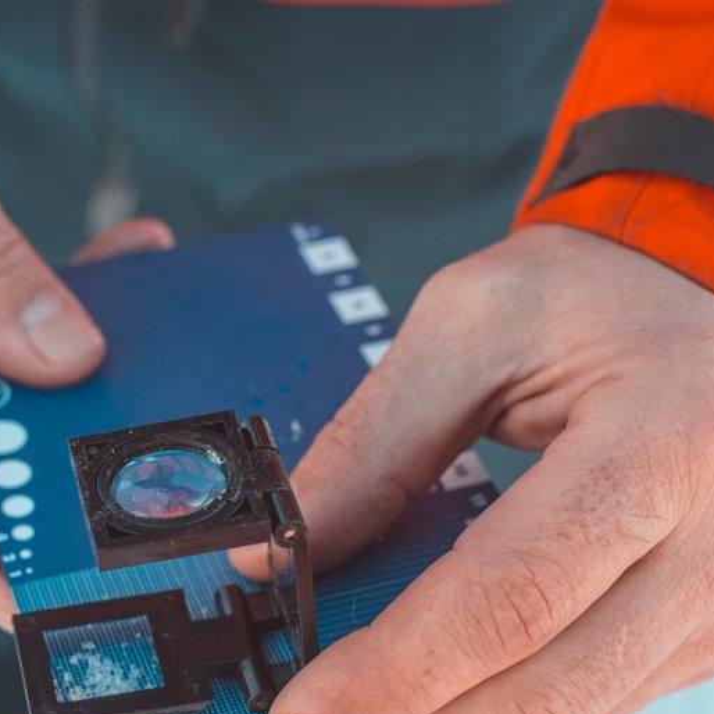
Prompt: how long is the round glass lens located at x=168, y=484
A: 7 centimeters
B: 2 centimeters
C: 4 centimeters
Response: B

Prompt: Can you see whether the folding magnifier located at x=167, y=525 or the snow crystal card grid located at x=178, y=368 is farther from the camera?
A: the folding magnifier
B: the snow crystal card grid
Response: B

